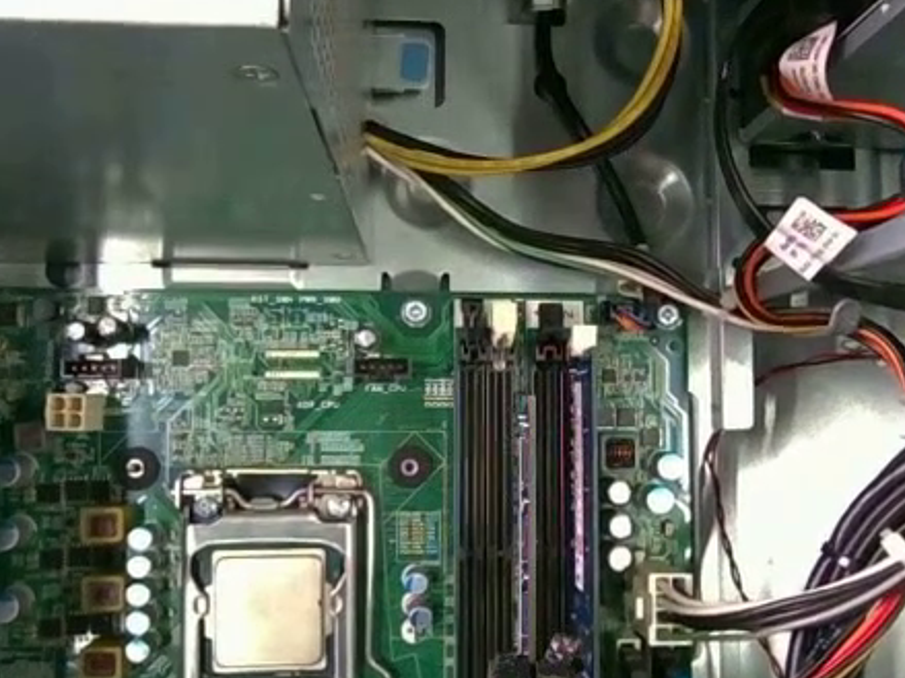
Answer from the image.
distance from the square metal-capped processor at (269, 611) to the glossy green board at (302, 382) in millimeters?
The square metal-capped processor and the glossy green board sit about 62 millimetres from each other.
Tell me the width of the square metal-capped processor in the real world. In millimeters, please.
The square metal-capped processor is approximately 31 millimetres in width.
